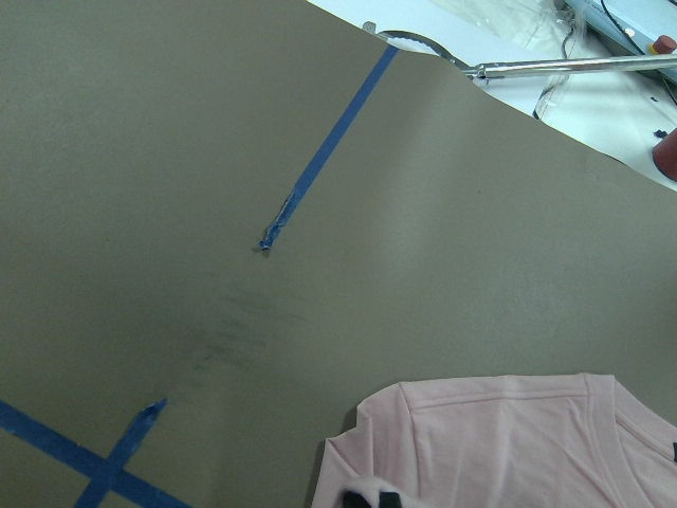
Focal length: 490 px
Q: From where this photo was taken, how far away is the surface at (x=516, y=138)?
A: Around 430 mm.
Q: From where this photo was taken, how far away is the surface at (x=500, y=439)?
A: Around 294 mm.
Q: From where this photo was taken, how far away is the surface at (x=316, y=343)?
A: Around 297 mm.
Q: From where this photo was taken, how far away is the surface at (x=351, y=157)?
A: Around 375 mm.
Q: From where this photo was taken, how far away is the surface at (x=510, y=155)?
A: Around 417 mm.
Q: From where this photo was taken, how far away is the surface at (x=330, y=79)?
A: Around 411 mm.
